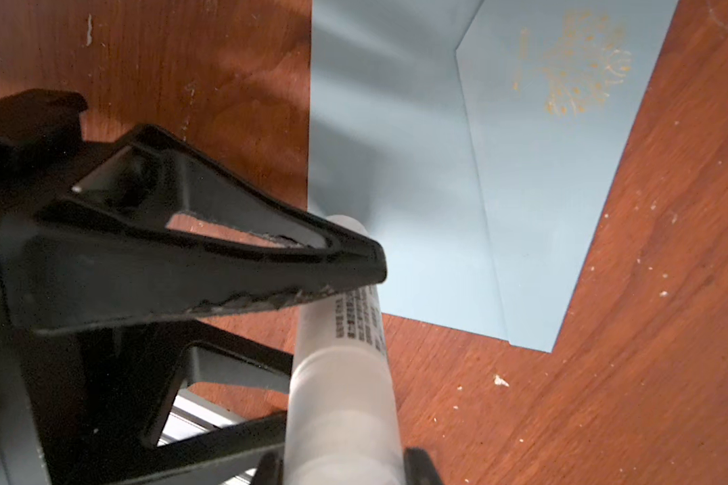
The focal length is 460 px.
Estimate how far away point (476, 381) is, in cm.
21.8
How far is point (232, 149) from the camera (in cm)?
19.1
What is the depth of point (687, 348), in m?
0.184
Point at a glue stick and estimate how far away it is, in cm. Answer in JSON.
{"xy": [345, 478], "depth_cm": 8.5}
